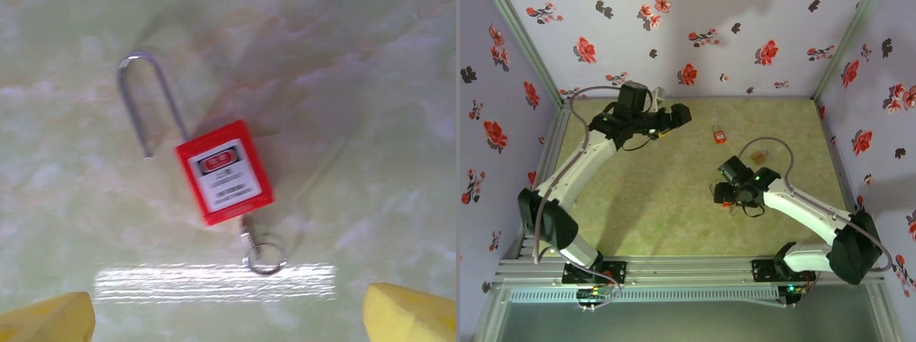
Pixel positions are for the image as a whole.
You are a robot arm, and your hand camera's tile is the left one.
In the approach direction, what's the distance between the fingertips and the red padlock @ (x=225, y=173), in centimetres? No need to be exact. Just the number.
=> 8
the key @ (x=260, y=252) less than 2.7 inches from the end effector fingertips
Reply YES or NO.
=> NO
